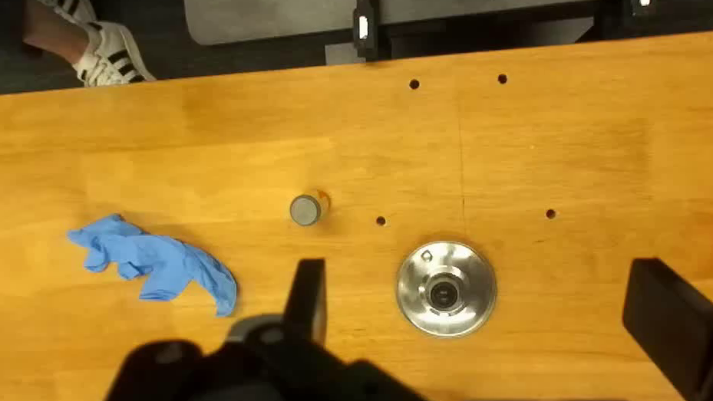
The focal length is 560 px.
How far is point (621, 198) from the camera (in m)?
0.512
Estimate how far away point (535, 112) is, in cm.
51.3
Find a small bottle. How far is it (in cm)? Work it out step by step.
Position in the image: (311, 203)
Endpoints: (291, 216), (329, 200)
Apparent size = √((329 − 291)² + (216 − 200)²) = 41 px
True size ≈ 3.9 cm
Distance from the camera = focal length × true size / apparent size = 560 × 3.9 / 41 = 53.3 cm
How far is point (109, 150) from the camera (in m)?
0.579
